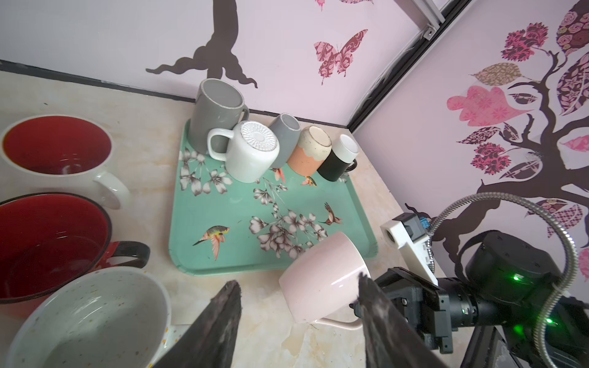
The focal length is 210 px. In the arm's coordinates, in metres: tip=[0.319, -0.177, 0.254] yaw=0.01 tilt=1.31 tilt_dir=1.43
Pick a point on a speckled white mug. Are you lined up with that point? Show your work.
Speckled white mug: at (101, 325)
Spot straight below the gripper: (195, 359)
Error right in the picture ≈ -0.102 m
Error up in the picture ≈ 0.018 m
Picture right, in the arm's axes = (cos(yaw), sin(yaw)) = (cos(0.01), sin(0.01)) = (1.000, 0.010)
Picture up, in the arm's axes = (-sin(yaw), cos(yaw)) = (-0.010, 1.000)
Move = error right * picture right + error up * picture up = -0.102 * (1.000, 0.010) + 0.018 * (-0.010, 1.000) = (-0.102, 0.017) m
Goal = tip + move = (0.319, -0.177) + (-0.102, 0.017) = (0.217, -0.160) m
Distance to move = sqrt((-0.102)^2 + 0.017^2) = 0.103 m
Lined up (within 0.02 m)? 0.103 >= 0.02, so no
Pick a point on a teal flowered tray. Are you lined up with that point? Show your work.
Teal flowered tray: at (250, 226)
Spot straight below the gripper: (195, 359)
Error right in the picture ≈ 0.035 m
Error up in the picture ≈ 0.176 m
Picture right, in the arm's axes = (cos(yaw), sin(yaw)) = (cos(0.01), sin(0.01)) = (1.000, 0.010)
Picture up, in the arm's axes = (-sin(yaw), cos(yaw)) = (-0.010, 1.000)
Move = error right * picture right + error up * picture up = 0.035 * (1.000, 0.010) + 0.176 * (-0.010, 1.000) = (0.033, 0.176) m
Goal = tip + move = (0.319, -0.177) + (0.033, 0.176) = (0.352, -0.001) m
Distance to move = sqrt(0.033^2 + 0.176^2) = 0.179 m
Lined up (within 0.02 m)? 0.179 >= 0.02, so no
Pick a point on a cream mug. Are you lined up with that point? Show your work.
Cream mug: at (56, 151)
Spot straight below the gripper: (195, 359)
Error right in the picture ≈ -0.223 m
Error up in the picture ≈ 0.158 m
Picture right, in the arm's axes = (cos(yaw), sin(yaw)) = (cos(0.01), sin(0.01)) = (1.000, 0.010)
Picture up, in the arm's axes = (-sin(yaw), cos(yaw)) = (-0.010, 1.000)
Move = error right * picture right + error up * picture up = -0.223 * (1.000, 0.010) + 0.158 * (-0.010, 1.000) = (-0.225, 0.156) m
Goal = tip + move = (0.319, -0.177) + (-0.225, 0.156) = (0.094, -0.021) m
Distance to move = sqrt((-0.225)^2 + 0.156^2) = 0.274 m
Lined up (within 0.02 m)? 0.274 >= 0.02, so no
